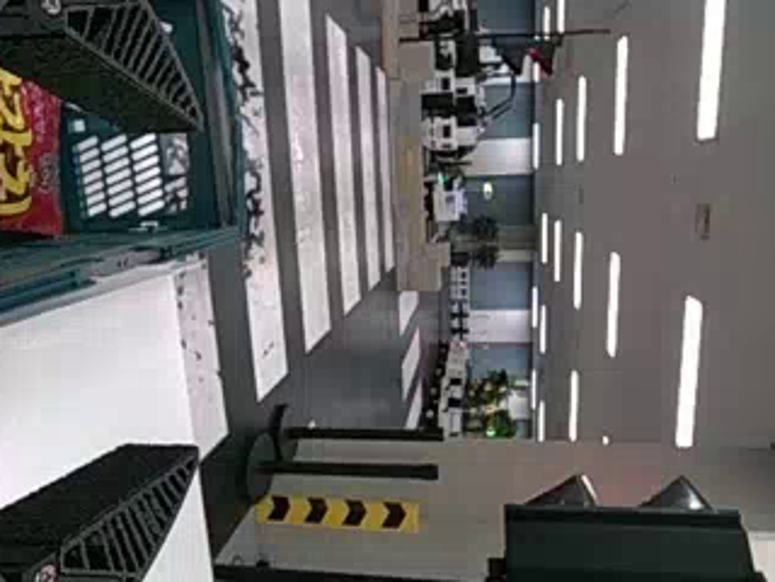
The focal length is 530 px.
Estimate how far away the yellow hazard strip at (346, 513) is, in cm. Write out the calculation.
Physical size ≈ 76.4 cm
Edge pixels: (257, 508), (417, 518)
Size in pixels = √((417 − 257)² + (518 − 508)²) = 160 px
Distance = focal length × physical size / size in pixels = 530 × 76.4 / 160 = 253.1 cm
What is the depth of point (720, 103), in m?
3.46
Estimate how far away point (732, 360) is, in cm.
332.4
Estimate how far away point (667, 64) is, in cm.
441.4
